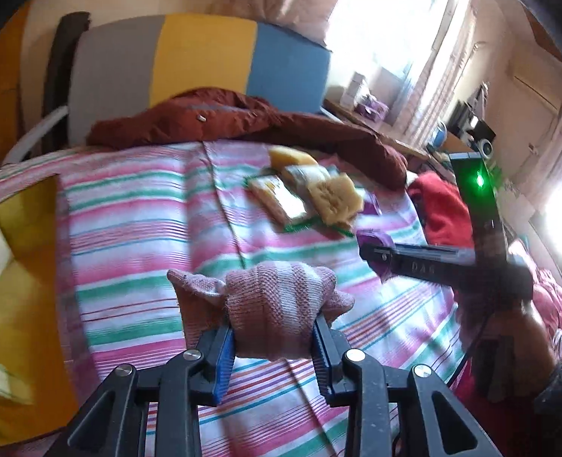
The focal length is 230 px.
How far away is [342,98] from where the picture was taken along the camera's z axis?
1.13 metres

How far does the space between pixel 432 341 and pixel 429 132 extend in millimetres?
1757

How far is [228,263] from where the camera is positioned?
219mm

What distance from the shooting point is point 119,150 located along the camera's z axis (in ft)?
1.03

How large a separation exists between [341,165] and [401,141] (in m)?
0.88

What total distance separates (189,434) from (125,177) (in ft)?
1.09

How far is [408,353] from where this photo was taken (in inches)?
7.79

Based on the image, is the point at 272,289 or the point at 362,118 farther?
the point at 362,118

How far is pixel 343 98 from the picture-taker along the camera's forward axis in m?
1.13

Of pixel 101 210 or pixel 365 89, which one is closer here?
pixel 101 210

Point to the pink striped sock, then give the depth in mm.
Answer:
(274, 306), 90 mm

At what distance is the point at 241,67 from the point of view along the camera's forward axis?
2.445ft

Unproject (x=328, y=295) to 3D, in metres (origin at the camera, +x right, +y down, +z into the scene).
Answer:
(0.022, 0.031, 0.104)

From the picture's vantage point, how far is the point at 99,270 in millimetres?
169

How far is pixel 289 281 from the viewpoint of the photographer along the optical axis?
0.10 m

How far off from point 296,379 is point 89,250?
236 millimetres

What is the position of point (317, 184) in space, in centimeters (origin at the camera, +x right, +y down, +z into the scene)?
(5.0, -6.1, 31.3)

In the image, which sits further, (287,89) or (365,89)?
(365,89)
